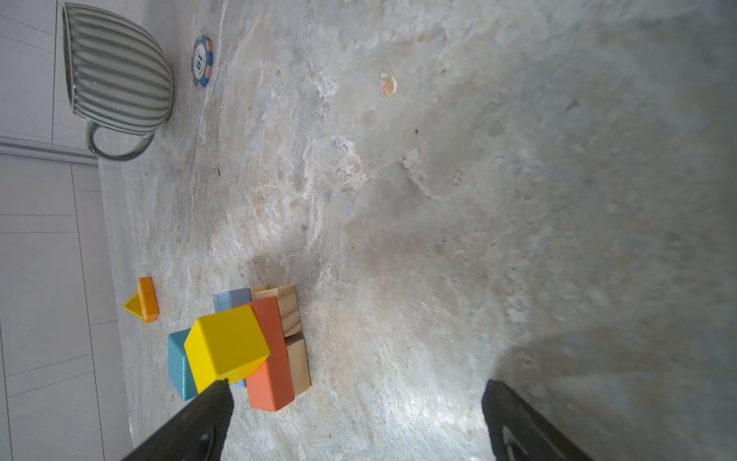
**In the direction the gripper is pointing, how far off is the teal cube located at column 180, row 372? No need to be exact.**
Something like 4 cm.

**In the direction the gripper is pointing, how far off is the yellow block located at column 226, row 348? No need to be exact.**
Something like 4 cm.

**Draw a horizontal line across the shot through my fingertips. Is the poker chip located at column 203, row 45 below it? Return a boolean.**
False.

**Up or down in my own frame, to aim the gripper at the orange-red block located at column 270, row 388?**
You'd move down.

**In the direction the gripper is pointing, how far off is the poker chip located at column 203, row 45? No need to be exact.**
Something like 22 cm.

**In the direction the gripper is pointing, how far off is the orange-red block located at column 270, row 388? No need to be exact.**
Something like 4 cm.

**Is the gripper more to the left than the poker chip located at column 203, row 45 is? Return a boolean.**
false

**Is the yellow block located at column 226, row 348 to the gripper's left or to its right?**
Left, no doubt.

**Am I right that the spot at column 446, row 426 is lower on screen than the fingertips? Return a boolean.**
True.

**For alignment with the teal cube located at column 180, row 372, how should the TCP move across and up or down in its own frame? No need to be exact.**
In the tool frame, pointing the fingers straight at the teal cube located at column 180, row 372 calls for a shift of 10 cm left and 4 cm down.

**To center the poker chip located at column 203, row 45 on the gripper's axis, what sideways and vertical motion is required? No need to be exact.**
Move the gripper 13 cm left and 13 cm up.

